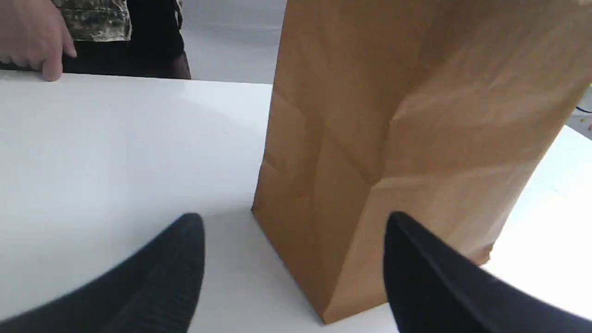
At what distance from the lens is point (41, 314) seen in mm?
65

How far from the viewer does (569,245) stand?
0.480 m

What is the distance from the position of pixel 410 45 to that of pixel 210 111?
1.334 ft

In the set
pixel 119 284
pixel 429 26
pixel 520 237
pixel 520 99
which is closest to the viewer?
pixel 119 284

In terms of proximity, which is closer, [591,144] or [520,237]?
[520,237]

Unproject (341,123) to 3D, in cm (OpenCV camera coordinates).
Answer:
(3.4, -1.3, 28.3)

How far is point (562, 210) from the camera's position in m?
0.544

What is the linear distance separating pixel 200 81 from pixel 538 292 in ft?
1.731

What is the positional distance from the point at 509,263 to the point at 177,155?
37.7 cm

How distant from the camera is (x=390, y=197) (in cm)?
27.5

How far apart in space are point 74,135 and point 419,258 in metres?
0.473

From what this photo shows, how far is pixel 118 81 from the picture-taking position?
615 millimetres

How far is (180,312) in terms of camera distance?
0.317ft

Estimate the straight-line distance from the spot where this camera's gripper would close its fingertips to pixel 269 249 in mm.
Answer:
272

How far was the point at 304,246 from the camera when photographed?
1.115 ft

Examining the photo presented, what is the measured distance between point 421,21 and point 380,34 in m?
0.029

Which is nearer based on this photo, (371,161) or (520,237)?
(371,161)

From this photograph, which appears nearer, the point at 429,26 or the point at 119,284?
the point at 119,284

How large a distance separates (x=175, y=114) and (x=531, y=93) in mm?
427

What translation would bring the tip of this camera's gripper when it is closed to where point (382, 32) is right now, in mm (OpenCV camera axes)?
(51, -93, 120)

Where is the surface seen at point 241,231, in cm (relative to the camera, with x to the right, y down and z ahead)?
(-4.7, 8.4, 39.6)

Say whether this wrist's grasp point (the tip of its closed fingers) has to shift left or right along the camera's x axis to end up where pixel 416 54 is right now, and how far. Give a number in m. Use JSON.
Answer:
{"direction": "right", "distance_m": 0.065}

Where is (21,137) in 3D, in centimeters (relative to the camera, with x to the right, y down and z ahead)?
(-29.2, -0.6, 45.5)

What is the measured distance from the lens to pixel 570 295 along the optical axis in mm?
411

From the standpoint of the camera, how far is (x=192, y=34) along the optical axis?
112.7cm

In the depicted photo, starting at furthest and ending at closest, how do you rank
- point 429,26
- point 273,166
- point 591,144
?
point 591,144
point 273,166
point 429,26

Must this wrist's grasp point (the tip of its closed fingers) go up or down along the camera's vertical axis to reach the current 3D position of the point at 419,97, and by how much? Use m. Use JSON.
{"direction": "up", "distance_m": 0.055}
